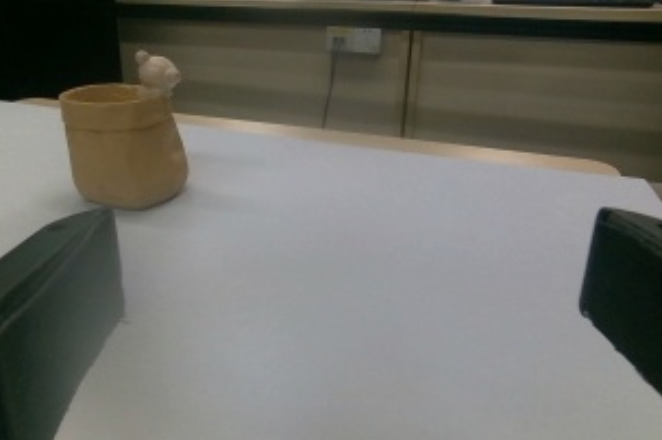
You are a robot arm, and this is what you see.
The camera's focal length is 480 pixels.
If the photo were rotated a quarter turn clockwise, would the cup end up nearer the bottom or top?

Top

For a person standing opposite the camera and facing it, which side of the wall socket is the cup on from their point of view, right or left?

Right

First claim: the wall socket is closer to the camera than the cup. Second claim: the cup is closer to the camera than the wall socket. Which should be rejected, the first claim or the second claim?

The first claim

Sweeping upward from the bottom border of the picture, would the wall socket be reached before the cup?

No

